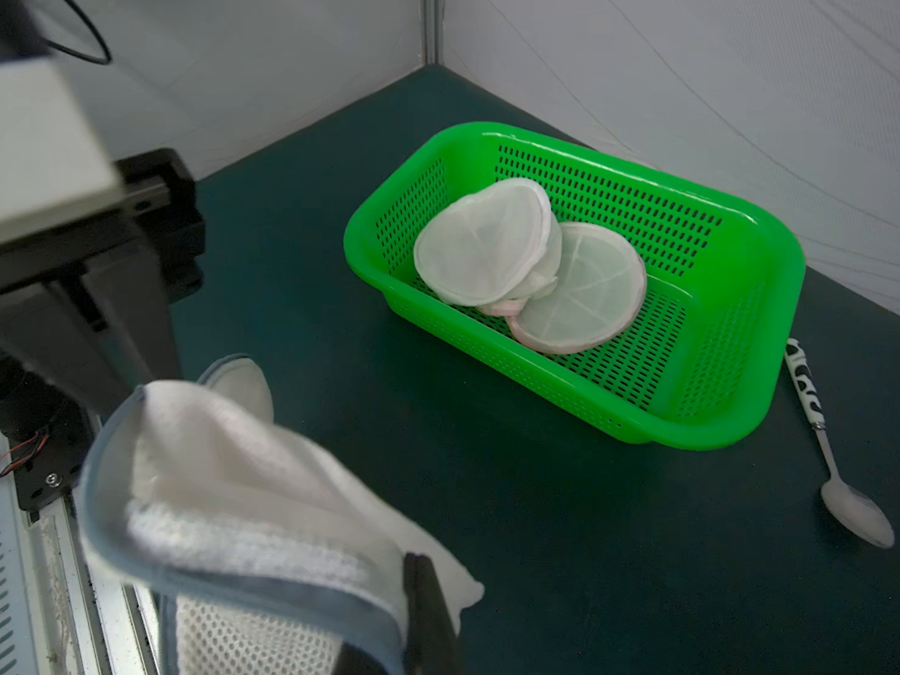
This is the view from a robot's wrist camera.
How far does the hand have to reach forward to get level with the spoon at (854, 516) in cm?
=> 17.5 centimeters.
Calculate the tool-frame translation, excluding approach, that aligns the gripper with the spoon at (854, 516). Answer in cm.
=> Right: 36.7 centimeters, then down: 17.1 centimeters.
